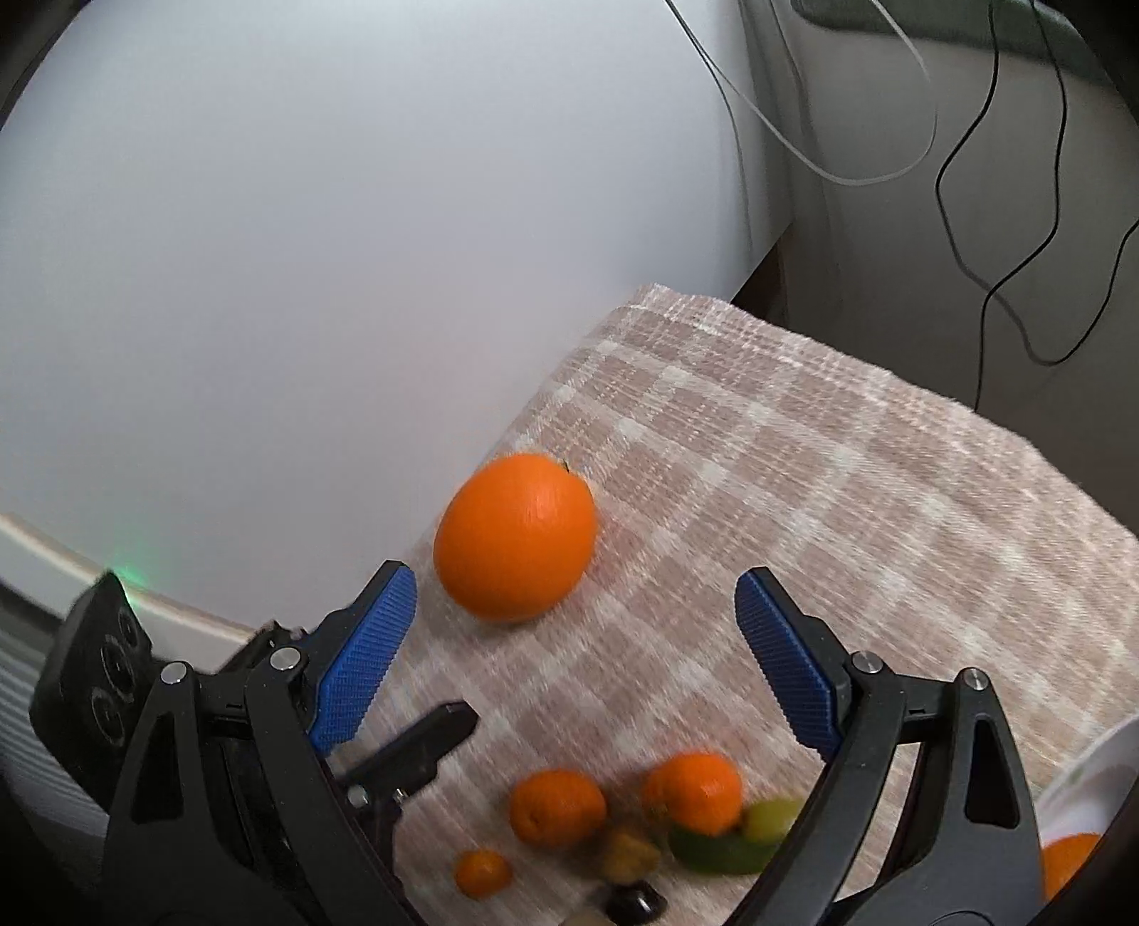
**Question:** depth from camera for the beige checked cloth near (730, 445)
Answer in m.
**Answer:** 0.192 metres

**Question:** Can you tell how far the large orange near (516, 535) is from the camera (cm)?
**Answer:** 15.9 centimetres

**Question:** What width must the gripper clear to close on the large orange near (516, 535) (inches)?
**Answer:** 2.4 inches

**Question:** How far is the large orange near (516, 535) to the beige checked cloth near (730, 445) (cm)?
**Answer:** 10.4 centimetres

